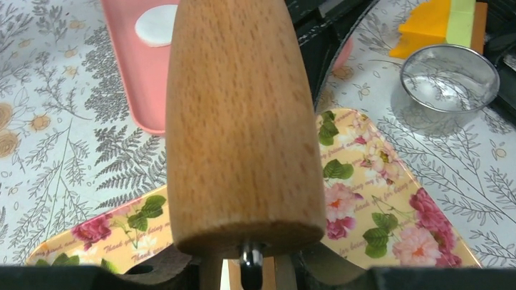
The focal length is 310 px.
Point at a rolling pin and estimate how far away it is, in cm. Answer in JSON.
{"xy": [245, 187], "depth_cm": 6.3}
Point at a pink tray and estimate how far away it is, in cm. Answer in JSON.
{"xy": [142, 60], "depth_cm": 32.3}
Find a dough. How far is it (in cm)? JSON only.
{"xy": [155, 21], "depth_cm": 34.0}
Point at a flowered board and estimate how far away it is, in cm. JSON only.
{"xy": [390, 228], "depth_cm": 22.5}
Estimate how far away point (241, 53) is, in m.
0.072
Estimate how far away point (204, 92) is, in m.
0.070
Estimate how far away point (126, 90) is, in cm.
29.4
